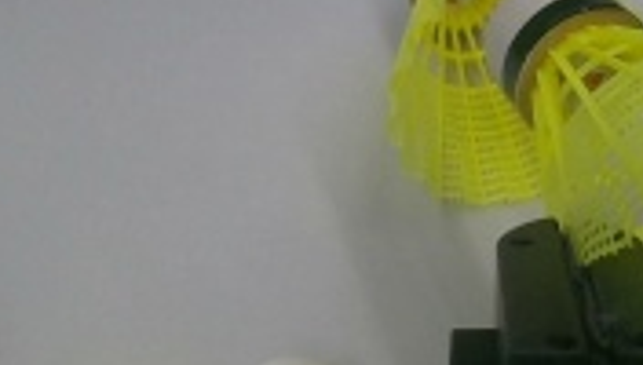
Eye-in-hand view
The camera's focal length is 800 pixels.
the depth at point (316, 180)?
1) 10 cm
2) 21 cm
2
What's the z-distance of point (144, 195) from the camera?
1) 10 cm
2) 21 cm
2
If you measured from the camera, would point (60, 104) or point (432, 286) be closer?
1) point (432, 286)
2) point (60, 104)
1
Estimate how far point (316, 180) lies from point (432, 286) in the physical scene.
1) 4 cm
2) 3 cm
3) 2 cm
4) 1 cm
1
